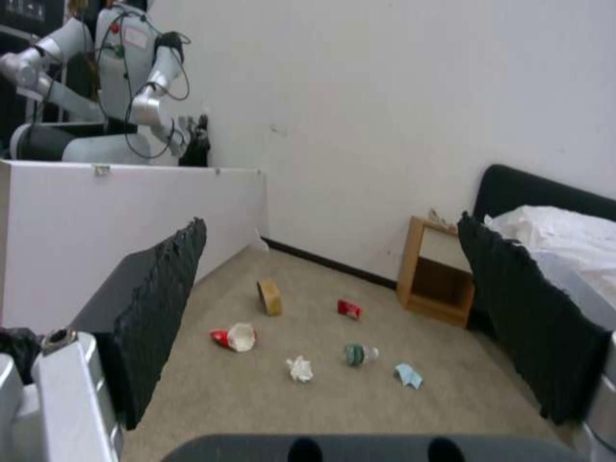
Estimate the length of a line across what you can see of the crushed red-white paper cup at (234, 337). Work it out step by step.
True size ≈ 15.4 cm
Endpoints: (212, 337), (255, 337)
Size in the image = 255 - 212 = 43 px
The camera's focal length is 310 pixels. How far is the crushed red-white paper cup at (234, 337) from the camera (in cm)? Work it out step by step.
Distance from the camera = focal length * true size / size in the image = 310 * 15.4 / 43 = 111.0 cm
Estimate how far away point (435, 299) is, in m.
2.210
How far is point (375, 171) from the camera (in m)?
2.209
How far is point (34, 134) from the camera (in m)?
1.120
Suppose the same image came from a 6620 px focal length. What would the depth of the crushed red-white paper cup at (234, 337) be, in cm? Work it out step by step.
Distance from the camera = focal length * true size / size in the image = 6620 * 15.4 / 43 = 2370.9 cm
